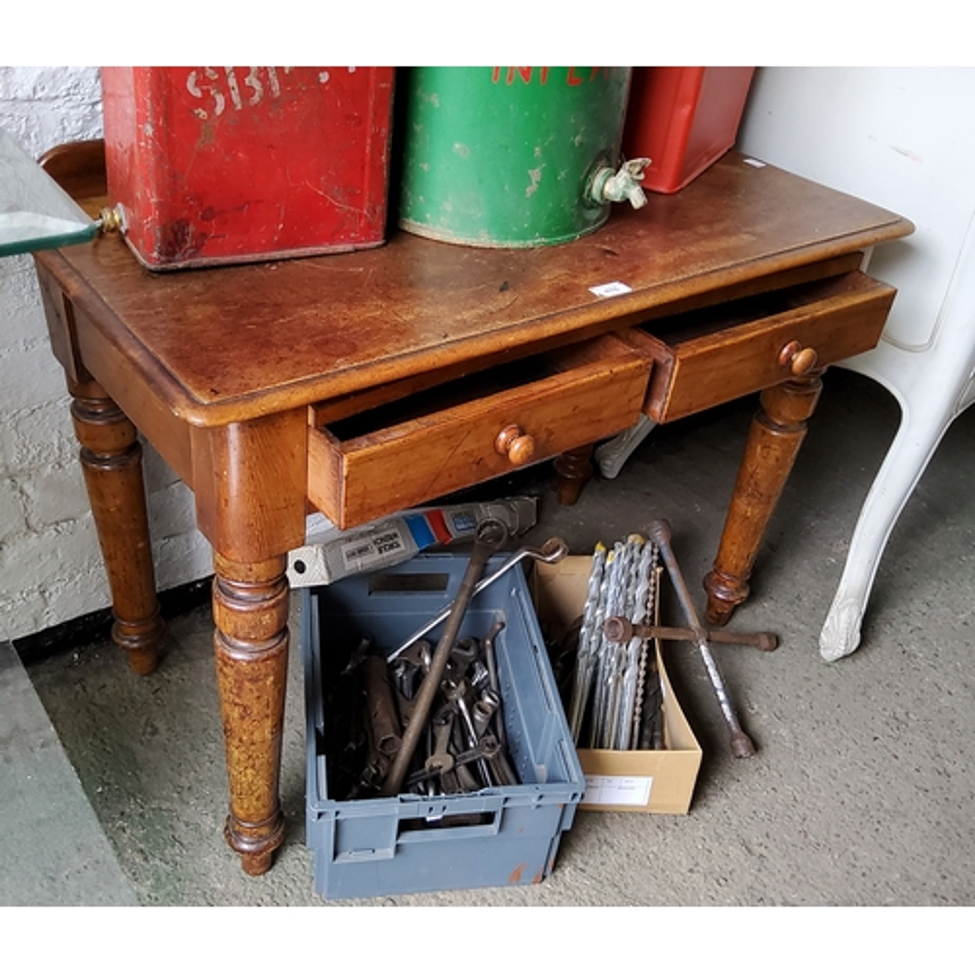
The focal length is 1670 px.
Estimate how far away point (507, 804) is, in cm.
226.7
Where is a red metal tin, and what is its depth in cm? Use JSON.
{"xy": [246, 162], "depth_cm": 202.4}
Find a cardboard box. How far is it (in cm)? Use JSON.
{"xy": [621, 765], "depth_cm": 244.4}
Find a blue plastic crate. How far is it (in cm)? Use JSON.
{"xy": [414, 819], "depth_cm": 240.2}
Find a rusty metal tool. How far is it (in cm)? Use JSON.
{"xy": [443, 650], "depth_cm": 246.4}
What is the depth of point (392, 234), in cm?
221.2
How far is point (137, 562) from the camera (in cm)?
250.9
